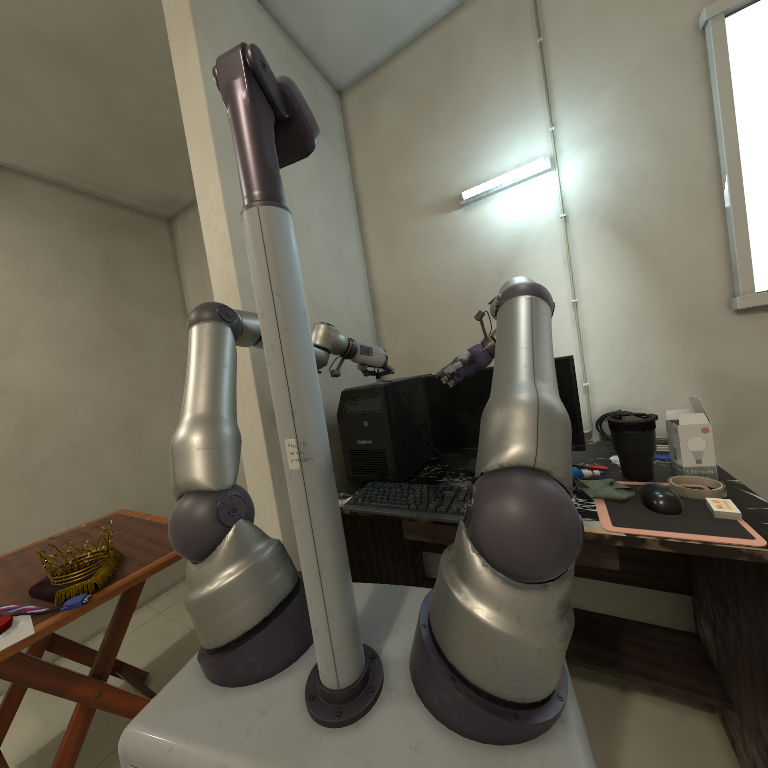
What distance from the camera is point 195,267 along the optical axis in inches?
84.44

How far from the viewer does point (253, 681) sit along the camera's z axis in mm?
365

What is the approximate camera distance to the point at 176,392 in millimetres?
2127

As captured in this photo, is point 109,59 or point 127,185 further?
point 127,185

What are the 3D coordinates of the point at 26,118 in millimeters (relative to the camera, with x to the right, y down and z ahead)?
(-1564, -1162, 1334)

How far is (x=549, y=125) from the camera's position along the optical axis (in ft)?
3.499

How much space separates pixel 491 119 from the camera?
1.152 m

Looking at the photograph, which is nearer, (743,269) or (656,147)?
(743,269)

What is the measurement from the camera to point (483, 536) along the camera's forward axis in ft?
0.971

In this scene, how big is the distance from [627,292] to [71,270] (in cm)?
270.1

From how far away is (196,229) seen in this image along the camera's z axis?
6.867 ft

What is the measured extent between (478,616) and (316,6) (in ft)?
5.926

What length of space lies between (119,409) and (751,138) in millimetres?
2922

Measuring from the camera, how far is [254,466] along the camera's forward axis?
2.976ft

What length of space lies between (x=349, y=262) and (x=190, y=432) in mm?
1102

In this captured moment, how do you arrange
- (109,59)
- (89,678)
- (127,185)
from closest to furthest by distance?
(89,678), (109,59), (127,185)

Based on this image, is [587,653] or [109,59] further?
[109,59]

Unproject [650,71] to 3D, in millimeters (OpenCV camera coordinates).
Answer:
(813, -953, 930)

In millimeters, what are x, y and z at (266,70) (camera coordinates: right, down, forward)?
(-124, -330, 321)

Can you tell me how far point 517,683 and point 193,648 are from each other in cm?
185.7

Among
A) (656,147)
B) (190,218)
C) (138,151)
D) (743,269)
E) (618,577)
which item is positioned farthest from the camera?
(190,218)

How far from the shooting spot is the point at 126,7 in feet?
3.349

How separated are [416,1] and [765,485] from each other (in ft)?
6.594
